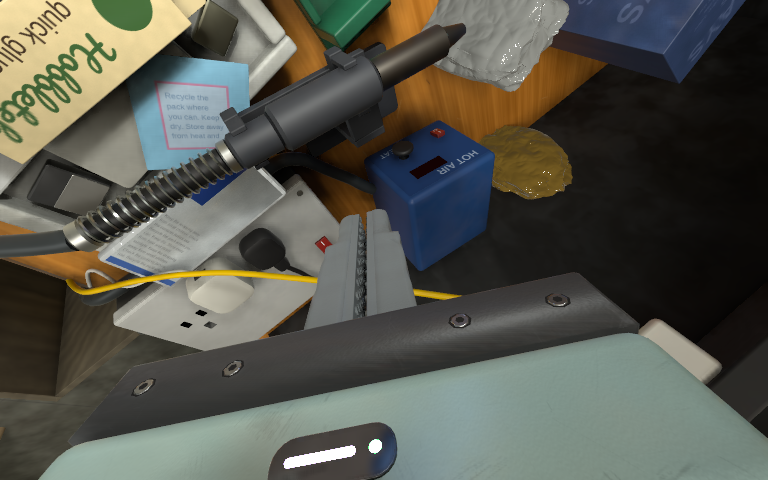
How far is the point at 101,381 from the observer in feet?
4.353

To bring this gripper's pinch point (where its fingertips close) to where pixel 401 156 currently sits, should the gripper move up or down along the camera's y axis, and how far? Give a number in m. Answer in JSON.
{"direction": "up", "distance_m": 0.086}

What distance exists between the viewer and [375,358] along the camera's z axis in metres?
0.063

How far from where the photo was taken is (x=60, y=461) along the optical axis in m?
0.057

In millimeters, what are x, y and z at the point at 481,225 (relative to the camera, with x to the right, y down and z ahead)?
(128, -19, 421)

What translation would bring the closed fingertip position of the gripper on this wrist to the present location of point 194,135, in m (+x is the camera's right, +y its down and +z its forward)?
(-0.125, -0.069, 0.042)

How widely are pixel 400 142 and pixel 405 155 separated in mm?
20

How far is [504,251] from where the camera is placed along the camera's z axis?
1.382 ft

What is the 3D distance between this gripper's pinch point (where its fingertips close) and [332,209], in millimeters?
224

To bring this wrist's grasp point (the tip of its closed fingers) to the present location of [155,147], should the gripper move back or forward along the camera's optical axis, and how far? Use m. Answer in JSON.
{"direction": "forward", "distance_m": 0.034}

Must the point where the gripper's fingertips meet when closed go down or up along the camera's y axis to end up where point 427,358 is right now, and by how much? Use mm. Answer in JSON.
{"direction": "down", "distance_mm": 27}

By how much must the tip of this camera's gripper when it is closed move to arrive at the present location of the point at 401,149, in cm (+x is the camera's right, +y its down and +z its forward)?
(2.8, -9.3, 16.2)

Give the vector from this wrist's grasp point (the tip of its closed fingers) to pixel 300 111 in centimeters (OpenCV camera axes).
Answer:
(-4.2, -7.4, 1.0)

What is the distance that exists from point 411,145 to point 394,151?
2.0 centimetres

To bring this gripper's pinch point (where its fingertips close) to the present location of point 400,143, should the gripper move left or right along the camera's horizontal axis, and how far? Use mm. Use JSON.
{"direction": "right", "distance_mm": 28}

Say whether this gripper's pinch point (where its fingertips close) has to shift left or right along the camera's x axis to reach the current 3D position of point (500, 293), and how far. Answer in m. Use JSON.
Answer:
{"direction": "right", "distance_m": 0.036}

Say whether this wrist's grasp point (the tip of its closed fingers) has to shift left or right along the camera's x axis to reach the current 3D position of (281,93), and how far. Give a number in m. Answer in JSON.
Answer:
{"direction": "left", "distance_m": 0.061}

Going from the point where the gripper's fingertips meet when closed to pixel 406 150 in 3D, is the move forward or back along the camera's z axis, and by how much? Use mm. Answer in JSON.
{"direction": "forward", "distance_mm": 159}

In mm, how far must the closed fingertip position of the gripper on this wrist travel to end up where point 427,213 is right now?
166
